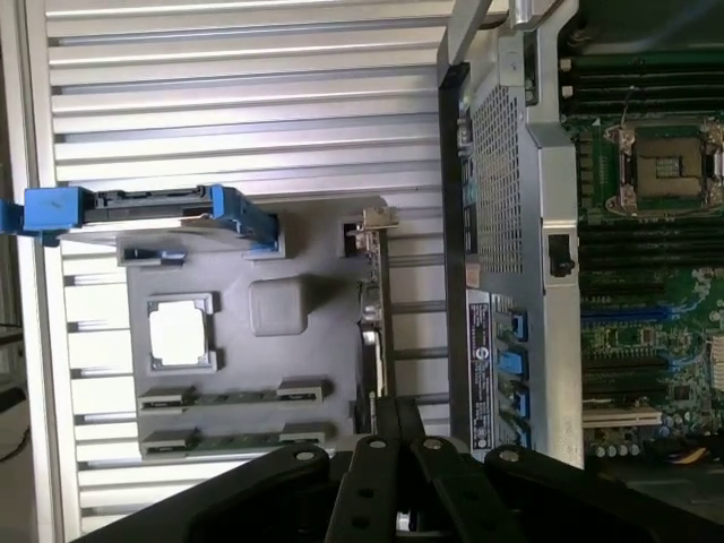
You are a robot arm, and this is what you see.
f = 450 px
the square silver processor at (177,316) size along longest axis: 6 centimetres
grip width for the square silver processor at (177,316): 5 centimetres
